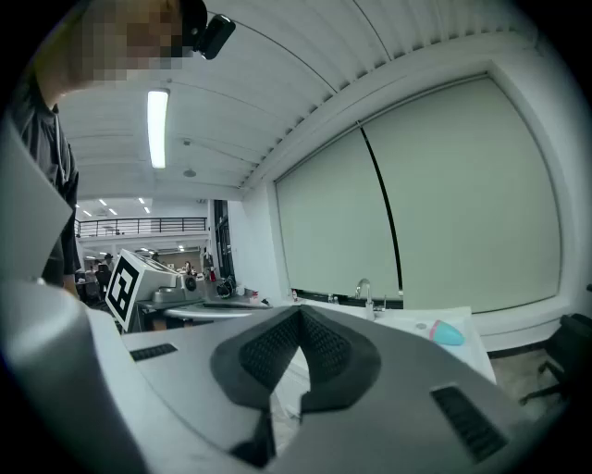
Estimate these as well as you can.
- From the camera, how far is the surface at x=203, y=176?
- Roughly 7.9 ft.
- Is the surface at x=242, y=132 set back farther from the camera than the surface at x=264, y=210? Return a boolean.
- False
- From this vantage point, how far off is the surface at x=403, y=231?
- Roughly 3.9 ft.
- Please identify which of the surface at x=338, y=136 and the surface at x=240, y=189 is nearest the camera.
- The surface at x=338, y=136.
